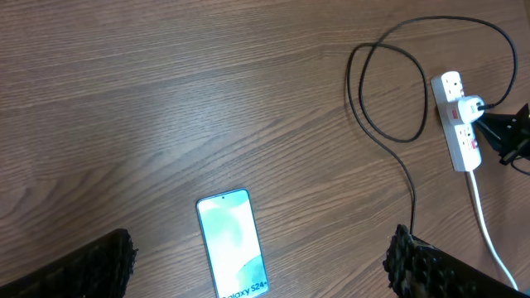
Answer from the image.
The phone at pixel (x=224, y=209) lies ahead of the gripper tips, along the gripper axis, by 231 millimetres.
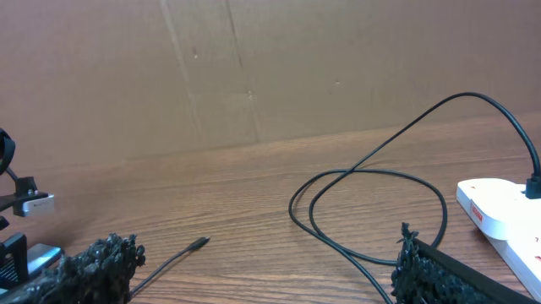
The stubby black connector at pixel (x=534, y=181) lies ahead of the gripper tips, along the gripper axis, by 160 millimetres.
